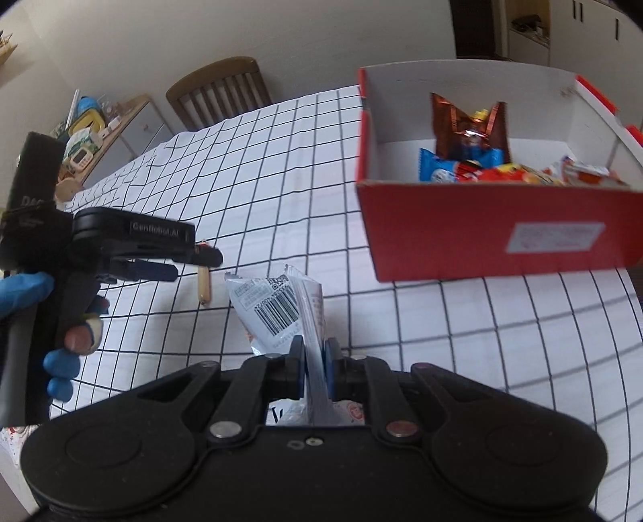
Seen from the camera, the silver snack packet at (277, 309) lies at a depth of 15.5 cm.
From the red box at (494, 237) to the silver snack packet at (277, 309) it is 14.7 cm.
The camera sees the red box at (494, 237) at a depth of 17.3 cm.
From the lens, point (409, 279) is about 23.9 cm away.
The nearer to the camera, of point (422, 359) and point (237, 256), is point (422, 359).
